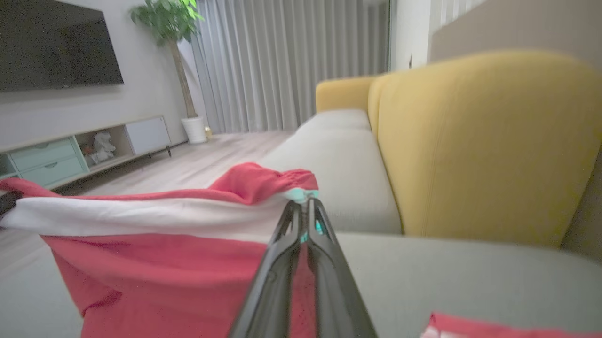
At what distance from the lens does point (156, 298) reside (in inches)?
6.01

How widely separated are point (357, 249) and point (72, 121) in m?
2.854

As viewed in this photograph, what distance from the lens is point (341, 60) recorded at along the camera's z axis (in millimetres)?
3353

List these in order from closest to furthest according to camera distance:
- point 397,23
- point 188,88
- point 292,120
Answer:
point 397,23 < point 188,88 < point 292,120

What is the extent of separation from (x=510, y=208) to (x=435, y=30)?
141.5 centimetres

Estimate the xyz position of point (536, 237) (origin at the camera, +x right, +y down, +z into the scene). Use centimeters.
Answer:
(48.1, 10.2, 45.3)

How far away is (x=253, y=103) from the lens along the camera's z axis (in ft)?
12.645

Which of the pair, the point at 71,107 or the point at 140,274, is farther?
the point at 71,107

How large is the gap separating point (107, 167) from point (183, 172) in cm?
69.9

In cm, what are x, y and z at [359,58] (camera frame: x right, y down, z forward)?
(83.8, -185.6, 330.5)

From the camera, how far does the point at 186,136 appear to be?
3500mm

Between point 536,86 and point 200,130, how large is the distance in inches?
143.74

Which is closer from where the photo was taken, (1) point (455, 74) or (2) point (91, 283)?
(2) point (91, 283)

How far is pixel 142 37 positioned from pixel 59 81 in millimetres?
1239

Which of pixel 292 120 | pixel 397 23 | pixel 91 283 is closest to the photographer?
pixel 91 283

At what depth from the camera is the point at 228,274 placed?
14.2 centimetres

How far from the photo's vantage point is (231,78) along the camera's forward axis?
3.758 m

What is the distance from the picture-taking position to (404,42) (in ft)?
7.096

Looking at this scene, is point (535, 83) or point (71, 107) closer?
point (535, 83)

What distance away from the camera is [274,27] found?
3.346 metres

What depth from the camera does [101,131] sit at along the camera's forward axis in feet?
7.223

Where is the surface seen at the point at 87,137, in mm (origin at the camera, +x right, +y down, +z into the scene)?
(-2013, -470, 2110)

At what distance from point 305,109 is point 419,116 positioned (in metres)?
3.400
